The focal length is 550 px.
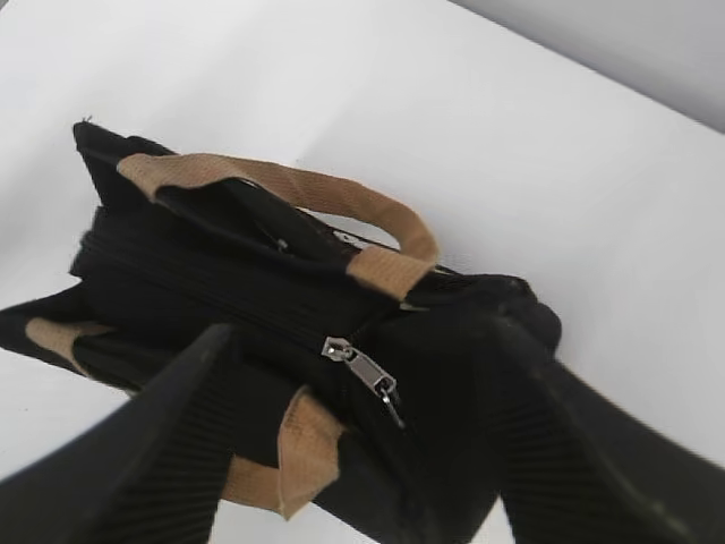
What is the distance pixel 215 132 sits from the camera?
0.47 metres

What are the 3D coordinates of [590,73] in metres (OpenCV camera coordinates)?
(0.160, -0.126, 0.397)

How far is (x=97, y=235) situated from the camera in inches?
9.91

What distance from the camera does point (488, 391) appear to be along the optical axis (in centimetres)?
11.1

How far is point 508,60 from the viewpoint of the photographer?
416mm

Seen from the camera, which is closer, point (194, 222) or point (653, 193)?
point (194, 222)

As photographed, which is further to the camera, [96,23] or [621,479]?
[96,23]

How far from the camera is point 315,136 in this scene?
44.7 cm

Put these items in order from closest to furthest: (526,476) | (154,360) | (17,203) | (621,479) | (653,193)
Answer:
(621,479)
(526,476)
(154,360)
(653,193)
(17,203)

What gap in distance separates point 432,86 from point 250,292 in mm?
259

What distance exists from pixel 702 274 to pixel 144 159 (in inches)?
12.85

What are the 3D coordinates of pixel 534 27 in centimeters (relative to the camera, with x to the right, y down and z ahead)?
(12.5, -16.5, 41.4)

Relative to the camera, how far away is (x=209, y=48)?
50.0 centimetres

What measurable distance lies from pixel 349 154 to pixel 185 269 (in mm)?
219

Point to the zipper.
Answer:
(365, 368)

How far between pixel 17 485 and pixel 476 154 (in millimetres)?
373

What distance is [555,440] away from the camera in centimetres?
8.0

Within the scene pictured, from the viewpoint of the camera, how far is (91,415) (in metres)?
0.43
